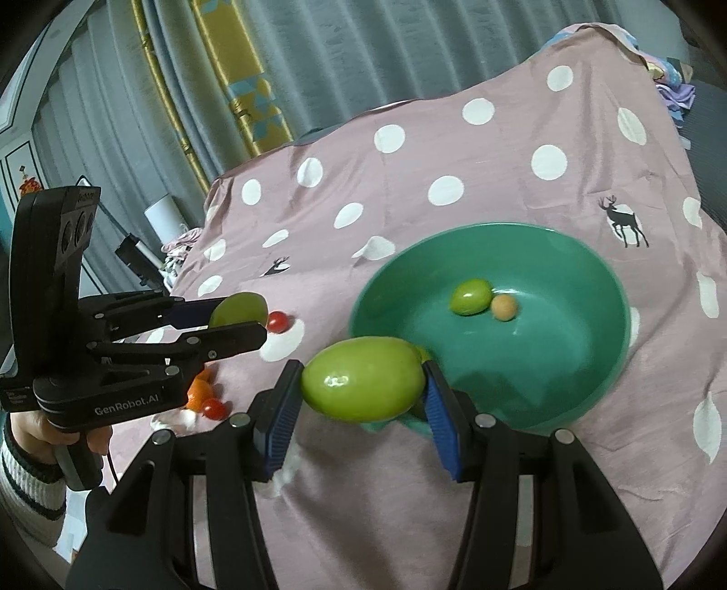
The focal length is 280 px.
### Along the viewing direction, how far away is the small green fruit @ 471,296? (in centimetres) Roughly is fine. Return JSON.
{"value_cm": 25}

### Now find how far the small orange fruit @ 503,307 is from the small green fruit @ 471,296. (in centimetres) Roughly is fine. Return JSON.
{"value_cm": 3}

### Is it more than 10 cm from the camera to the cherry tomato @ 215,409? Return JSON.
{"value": true}

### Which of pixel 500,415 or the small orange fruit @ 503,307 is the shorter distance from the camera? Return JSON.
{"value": "pixel 500,415"}

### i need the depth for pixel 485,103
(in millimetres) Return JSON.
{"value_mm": 419}

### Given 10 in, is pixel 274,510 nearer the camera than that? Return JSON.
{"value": true}

